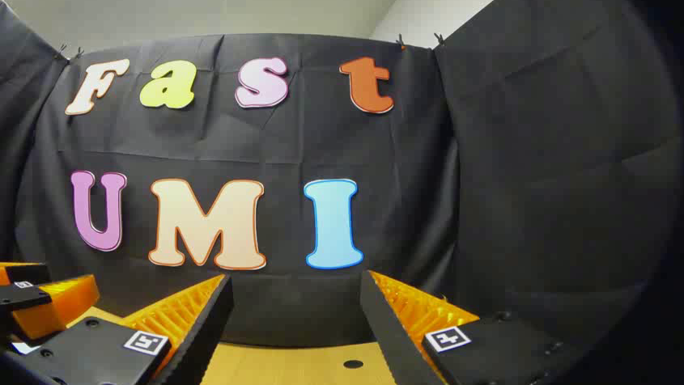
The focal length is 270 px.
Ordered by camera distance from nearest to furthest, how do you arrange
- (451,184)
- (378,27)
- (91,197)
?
1. (91,197)
2. (451,184)
3. (378,27)

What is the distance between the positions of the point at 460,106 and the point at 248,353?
1.247 meters

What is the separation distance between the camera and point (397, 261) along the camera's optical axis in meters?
0.828

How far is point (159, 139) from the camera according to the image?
0.677 m

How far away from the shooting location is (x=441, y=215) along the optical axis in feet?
2.934

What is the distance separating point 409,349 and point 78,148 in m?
1.097

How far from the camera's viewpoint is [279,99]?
2.732ft

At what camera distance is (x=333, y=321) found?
2.392 feet

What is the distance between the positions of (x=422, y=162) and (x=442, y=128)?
0.201m

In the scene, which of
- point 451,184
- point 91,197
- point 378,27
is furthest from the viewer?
point 378,27

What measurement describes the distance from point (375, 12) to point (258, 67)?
1.934 meters

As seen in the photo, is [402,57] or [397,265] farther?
[402,57]

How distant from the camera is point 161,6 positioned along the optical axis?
136.7cm

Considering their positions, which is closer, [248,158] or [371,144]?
[248,158]

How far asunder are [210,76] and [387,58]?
2.420 feet

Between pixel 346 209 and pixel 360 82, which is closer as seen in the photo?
pixel 346 209

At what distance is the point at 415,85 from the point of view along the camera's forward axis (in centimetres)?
96.0

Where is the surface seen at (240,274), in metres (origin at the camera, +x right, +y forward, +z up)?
(-0.280, 0.680, -0.278)

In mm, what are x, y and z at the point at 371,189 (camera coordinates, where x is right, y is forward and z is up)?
(95, 837, 9)

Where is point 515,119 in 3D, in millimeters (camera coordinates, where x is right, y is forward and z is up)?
(582, 685, 241)

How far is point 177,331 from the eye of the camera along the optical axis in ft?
0.260

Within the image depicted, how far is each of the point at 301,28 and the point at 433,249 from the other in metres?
2.573

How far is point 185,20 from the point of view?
66.59 inches
